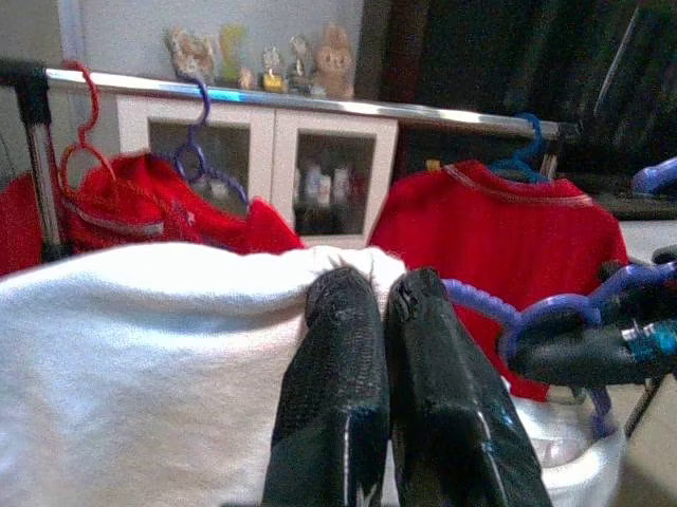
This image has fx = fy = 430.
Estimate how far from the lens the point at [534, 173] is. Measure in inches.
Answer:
27.0
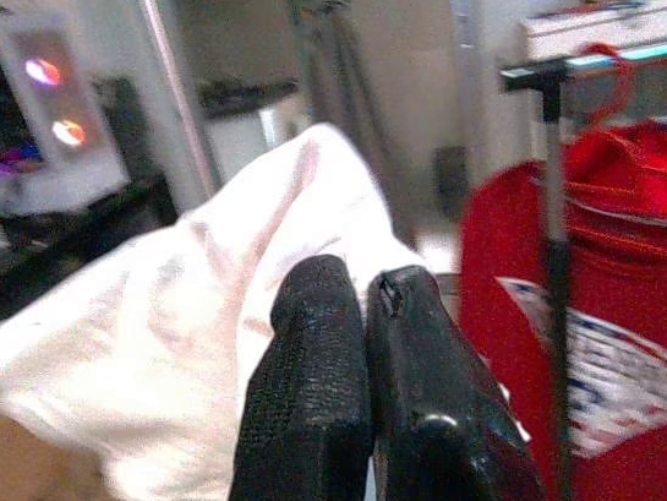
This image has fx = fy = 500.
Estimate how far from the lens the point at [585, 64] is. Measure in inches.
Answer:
17.0
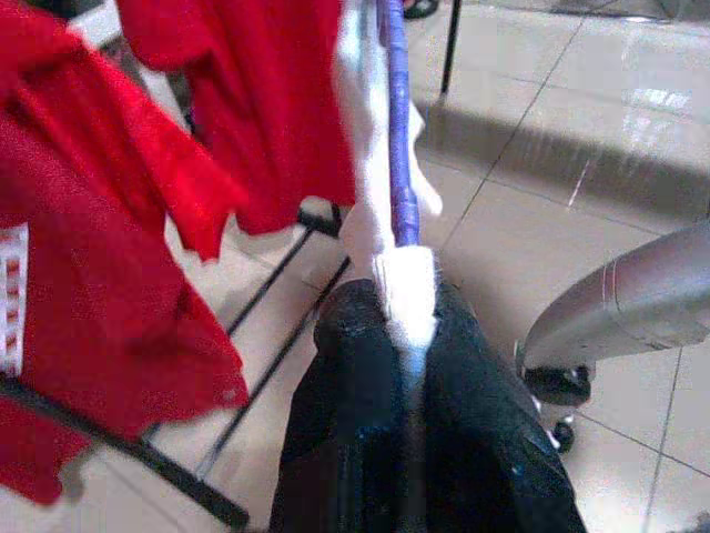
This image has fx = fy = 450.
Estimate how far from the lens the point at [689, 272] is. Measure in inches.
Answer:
14.7
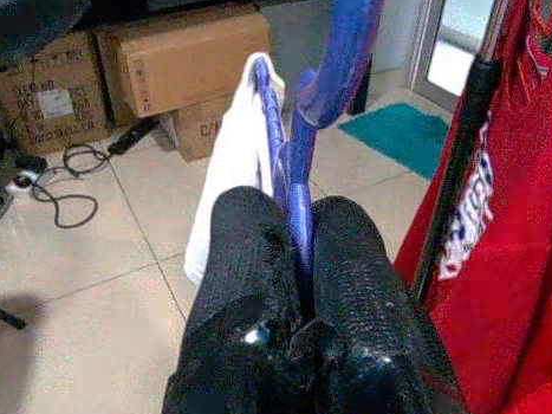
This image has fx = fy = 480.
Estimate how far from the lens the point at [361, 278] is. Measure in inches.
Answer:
2.7
